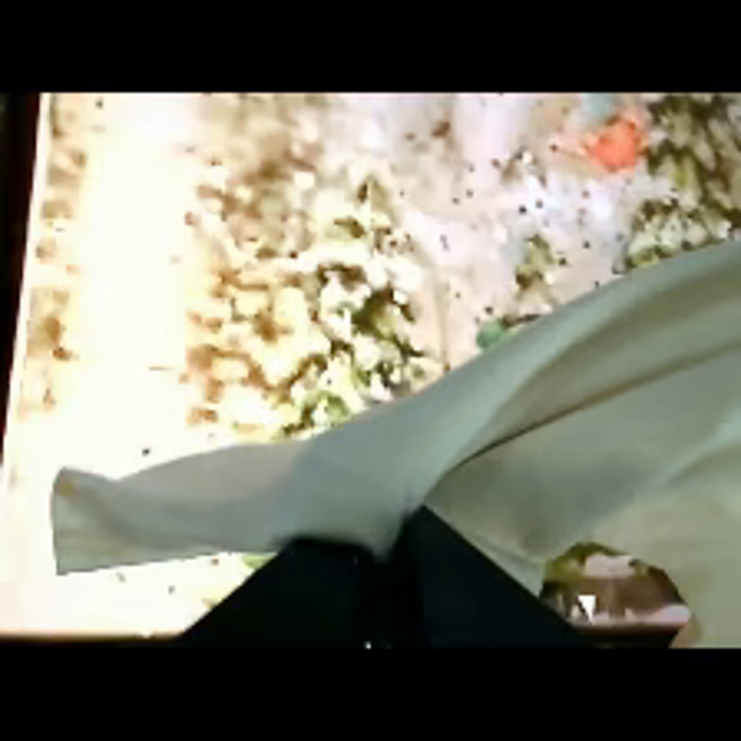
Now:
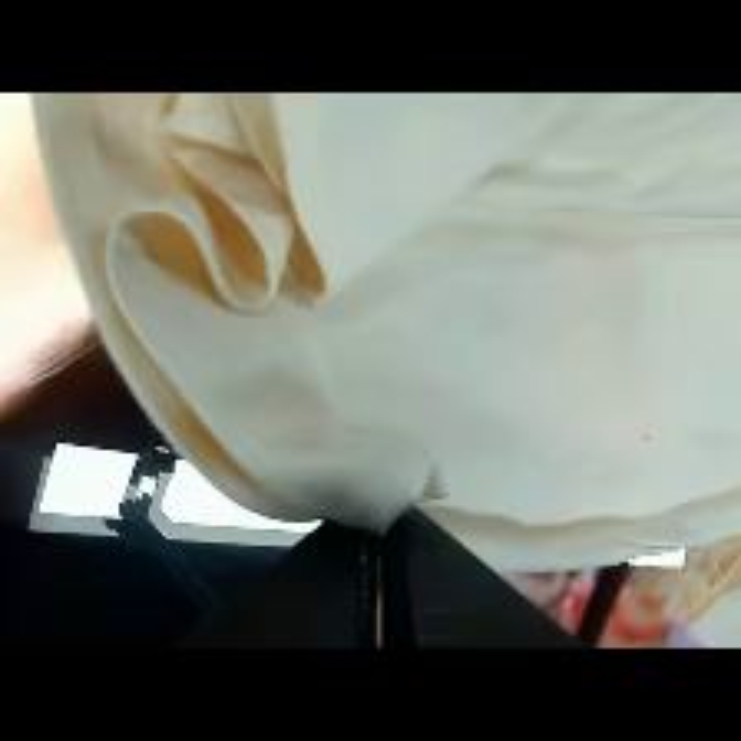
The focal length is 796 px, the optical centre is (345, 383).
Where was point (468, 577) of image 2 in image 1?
on the gripper
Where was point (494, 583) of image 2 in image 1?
on the gripper
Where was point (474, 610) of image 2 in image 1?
on the gripper
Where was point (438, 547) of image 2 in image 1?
on the gripper
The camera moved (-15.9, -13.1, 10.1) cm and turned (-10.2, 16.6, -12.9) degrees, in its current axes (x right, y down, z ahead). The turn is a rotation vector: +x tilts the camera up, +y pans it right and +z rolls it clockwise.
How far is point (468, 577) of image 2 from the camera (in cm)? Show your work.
Same point in image 1: it moves with the camera, so can't triangulate
Estimated depth ≈ 12.4 cm
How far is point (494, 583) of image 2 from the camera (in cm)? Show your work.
Same point in image 1: it moves with the camera, so can't triangulate
Estimated depth ≈ 12.2 cm
